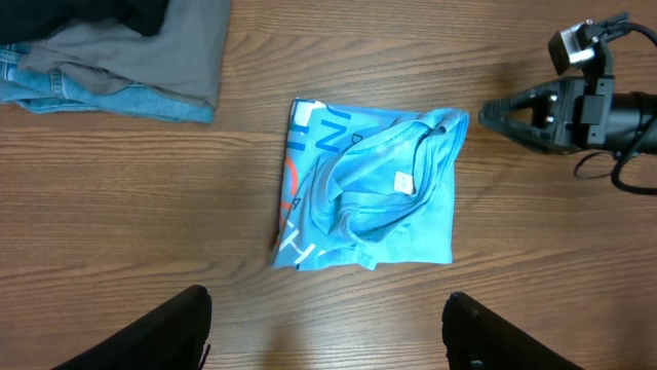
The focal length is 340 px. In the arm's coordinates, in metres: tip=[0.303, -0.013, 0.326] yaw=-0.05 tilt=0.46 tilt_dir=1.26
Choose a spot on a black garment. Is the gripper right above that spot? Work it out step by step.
Black garment: at (33, 19)
Where the gripper would land: (296, 211)
Offset right in the picture: about -0.231 m
Offset up in the picture: about 0.172 m
Picture right, in the arm's axes = (cos(yaw), sin(yaw)) = (cos(-0.05), sin(-0.05)) = (0.999, -0.050)
Picture up, in the arm's axes = (-sin(yaw), cos(yaw)) = (0.050, 0.999)
Move = offset right * picture right + offset up * picture up = -0.231 * (0.999, -0.050) + 0.172 * (0.050, 0.999) = (-0.222, 0.183) m
Target = tip + move = (0.303, -0.013) + (-0.222, 0.183) = (0.081, 0.170) m
Distance to move = sqrt((-0.222)^2 + 0.183^2) = 0.288 m
Lined up (within 0.02 m)? 0.288 >= 0.02, so no
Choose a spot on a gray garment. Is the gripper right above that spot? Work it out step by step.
Gray garment: at (110, 58)
Where the gripper would land: (296, 211)
Offset right in the picture: about -0.188 m
Offset up in the picture: about 0.155 m
Picture right, in the arm's axes = (cos(yaw), sin(yaw)) = (cos(-0.05), sin(-0.05)) = (0.999, -0.050)
Picture up, in the arm's axes = (-sin(yaw), cos(yaw)) = (0.050, 0.999)
Move = offset right * picture right + offset up * picture up = -0.188 * (0.999, -0.050) + 0.155 * (0.050, 0.999) = (-0.180, 0.164) m
Target = tip + move = (0.303, -0.013) + (-0.180, 0.164) = (0.123, 0.151) m
Distance to move = sqrt((-0.180)^2 + 0.164^2) = 0.244 m
Lined up (within 0.02 m)? 0.244 >= 0.02, so no
